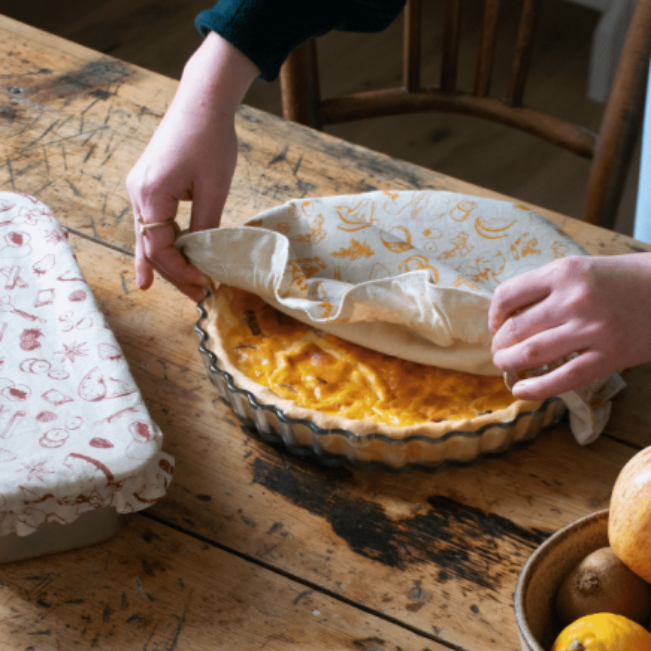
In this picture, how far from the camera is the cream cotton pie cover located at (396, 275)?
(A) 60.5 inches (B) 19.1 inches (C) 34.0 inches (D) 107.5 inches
(C) 34.0 inches
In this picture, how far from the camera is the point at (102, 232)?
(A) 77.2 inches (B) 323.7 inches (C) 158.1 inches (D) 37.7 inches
(D) 37.7 inches
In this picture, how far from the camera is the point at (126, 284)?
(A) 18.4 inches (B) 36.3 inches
(B) 36.3 inches
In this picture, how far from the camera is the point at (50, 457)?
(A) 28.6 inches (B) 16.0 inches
(A) 28.6 inches
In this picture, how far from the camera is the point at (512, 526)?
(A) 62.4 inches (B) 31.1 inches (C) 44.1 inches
(B) 31.1 inches
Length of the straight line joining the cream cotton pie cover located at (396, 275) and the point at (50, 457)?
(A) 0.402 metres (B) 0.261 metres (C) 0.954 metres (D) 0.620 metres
(B) 0.261 metres
